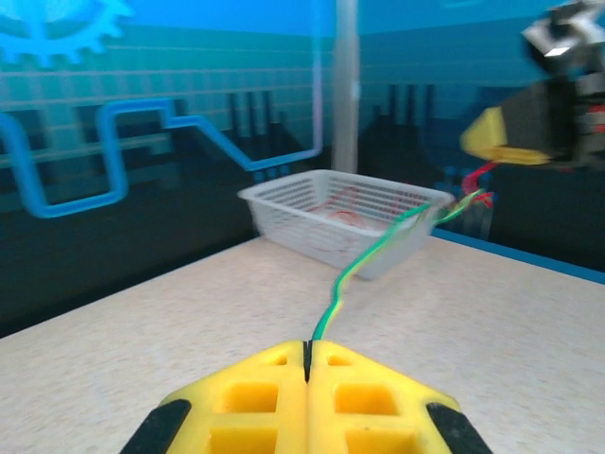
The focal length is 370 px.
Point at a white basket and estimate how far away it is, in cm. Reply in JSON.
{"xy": [354, 212], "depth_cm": 84.1}
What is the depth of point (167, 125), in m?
0.621
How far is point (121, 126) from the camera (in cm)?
56.8
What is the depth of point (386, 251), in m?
0.586
